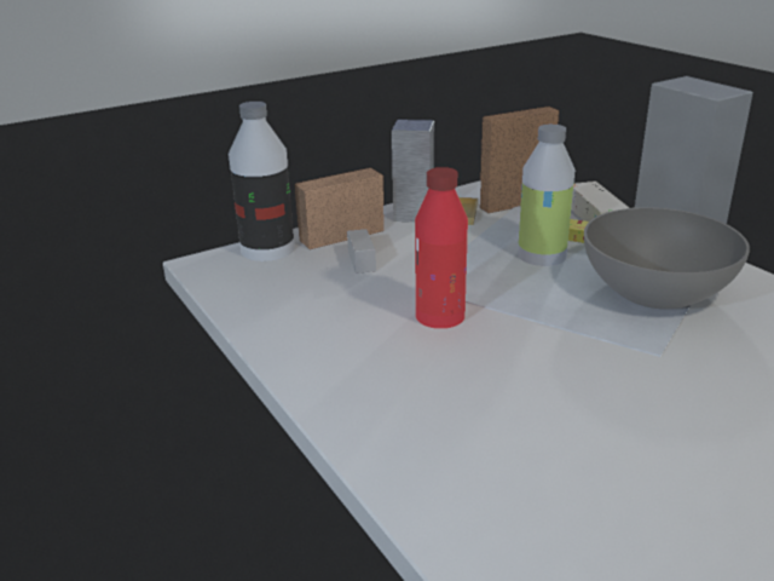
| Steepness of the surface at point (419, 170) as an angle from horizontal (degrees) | 90° |
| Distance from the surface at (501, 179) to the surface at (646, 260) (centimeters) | 23.7 centimeters |
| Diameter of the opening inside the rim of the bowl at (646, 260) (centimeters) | 16.2 centimeters |
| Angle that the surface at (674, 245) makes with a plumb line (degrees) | 37° |
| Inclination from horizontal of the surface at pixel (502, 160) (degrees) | 90° |
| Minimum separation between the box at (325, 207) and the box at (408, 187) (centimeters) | 2.6 centimeters |
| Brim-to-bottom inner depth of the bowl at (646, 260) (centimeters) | 6.0 centimeters |
